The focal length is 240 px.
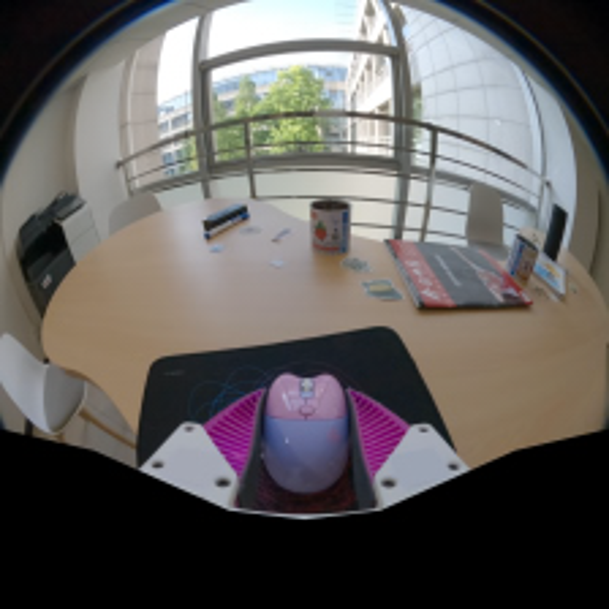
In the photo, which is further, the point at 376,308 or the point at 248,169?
the point at 248,169

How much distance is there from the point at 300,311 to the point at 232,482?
0.251m

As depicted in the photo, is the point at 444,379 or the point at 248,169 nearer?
the point at 444,379

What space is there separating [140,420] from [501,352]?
1.448 feet

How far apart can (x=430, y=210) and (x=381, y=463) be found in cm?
187.2

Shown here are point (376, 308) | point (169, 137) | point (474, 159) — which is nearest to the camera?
point (376, 308)

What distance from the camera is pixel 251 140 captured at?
1352 millimetres

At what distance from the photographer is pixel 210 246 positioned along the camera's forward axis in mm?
474

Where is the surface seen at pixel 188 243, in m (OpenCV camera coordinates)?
(-0.270, -0.141, 0.497)

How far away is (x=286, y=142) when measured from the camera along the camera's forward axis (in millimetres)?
1393

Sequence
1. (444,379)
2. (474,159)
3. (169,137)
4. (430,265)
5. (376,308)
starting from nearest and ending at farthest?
1. (444,379)
2. (376,308)
3. (430,265)
4. (474,159)
5. (169,137)

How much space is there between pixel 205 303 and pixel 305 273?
6.36 inches

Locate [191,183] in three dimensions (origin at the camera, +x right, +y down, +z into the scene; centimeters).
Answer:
(-96.0, -101.9, 166.3)

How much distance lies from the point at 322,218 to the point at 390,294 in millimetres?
169

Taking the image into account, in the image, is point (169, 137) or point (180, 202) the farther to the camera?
point (180, 202)

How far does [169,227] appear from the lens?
614 millimetres

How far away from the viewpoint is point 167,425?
0.591ft

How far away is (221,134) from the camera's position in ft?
4.615

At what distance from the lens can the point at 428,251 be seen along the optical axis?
0.416 metres

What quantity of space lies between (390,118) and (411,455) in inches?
68.11

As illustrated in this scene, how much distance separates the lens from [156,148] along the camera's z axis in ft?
4.591

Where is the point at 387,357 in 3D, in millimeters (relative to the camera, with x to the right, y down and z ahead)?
(89, 58, 242)

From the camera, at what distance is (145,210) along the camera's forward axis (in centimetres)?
103.0
